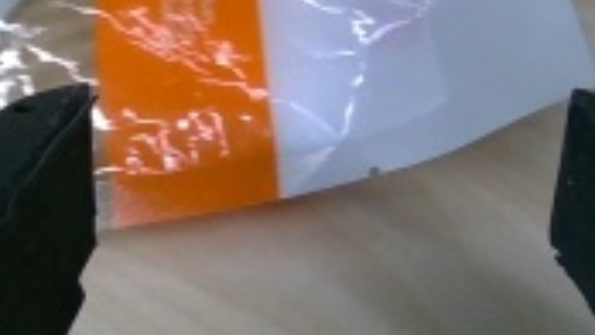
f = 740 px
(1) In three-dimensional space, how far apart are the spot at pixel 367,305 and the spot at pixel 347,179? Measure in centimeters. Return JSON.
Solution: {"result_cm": 2.4}
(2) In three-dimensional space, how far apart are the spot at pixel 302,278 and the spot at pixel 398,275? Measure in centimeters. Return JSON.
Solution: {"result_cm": 1.9}
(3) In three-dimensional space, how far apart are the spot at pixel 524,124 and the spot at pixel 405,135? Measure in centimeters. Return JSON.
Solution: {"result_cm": 2.5}
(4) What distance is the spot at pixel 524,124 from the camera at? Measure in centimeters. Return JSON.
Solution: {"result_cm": 14.8}
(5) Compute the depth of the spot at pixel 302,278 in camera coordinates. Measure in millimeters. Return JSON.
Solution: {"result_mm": 150}
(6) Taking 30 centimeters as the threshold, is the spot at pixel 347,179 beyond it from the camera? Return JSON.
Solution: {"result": false}
